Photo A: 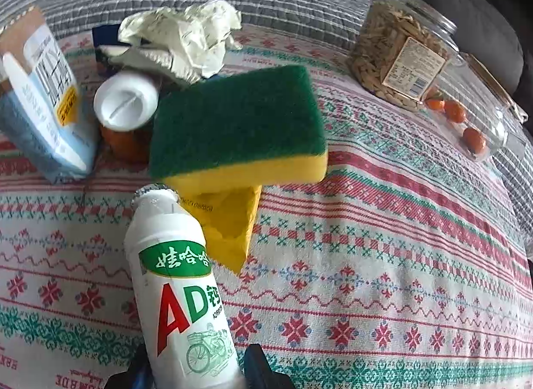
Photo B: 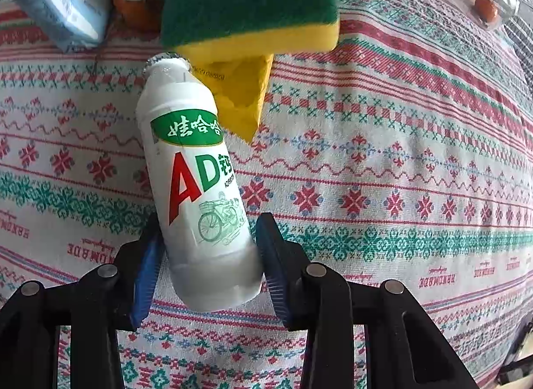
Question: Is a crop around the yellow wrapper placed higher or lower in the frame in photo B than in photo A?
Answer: higher

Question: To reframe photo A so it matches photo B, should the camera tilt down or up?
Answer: down

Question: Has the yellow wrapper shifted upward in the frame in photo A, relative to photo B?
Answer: no

